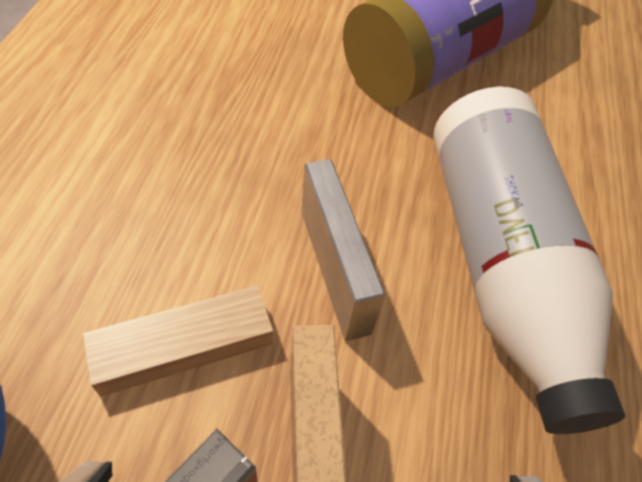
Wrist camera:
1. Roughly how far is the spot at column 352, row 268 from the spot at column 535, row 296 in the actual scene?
7.4 cm.
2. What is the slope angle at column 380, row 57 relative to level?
90 deg.
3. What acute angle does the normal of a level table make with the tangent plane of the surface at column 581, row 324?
65 deg.
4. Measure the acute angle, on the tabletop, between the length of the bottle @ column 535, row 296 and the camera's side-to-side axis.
85 deg.
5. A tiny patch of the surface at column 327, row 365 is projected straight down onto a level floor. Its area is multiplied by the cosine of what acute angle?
0 deg.
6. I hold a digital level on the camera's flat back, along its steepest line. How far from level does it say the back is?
34 deg.
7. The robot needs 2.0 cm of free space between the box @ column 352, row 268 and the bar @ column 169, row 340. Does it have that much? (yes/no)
Yes.
